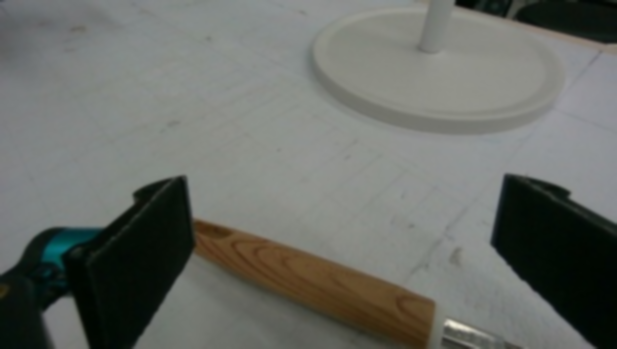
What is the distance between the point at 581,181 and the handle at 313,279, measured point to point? 16.2 centimetres
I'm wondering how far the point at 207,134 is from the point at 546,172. 21.0 centimetres
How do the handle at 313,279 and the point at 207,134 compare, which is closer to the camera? the handle at 313,279
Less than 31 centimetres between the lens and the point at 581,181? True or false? true
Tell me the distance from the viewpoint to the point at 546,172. 18.0 centimetres
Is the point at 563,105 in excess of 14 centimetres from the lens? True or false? true
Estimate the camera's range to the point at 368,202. 16.9 centimetres
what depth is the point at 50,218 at 16.8 centimetres
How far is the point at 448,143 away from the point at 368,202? 7.6 centimetres
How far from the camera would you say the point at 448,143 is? 20.3 centimetres
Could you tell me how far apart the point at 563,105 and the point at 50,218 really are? 34.2 centimetres
